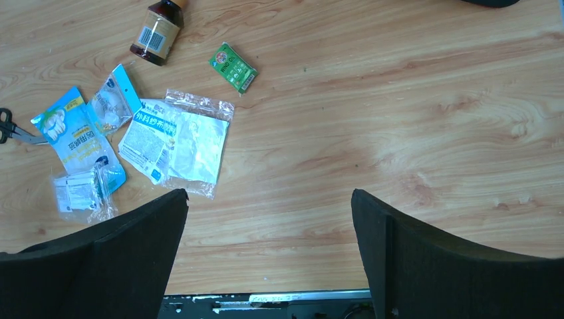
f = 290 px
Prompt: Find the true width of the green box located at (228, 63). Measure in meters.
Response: about 0.033 m

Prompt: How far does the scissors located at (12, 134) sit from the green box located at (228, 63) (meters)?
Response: about 0.417 m

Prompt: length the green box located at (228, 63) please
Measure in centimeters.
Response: about 6.0 cm

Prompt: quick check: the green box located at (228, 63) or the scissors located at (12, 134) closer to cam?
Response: the green box

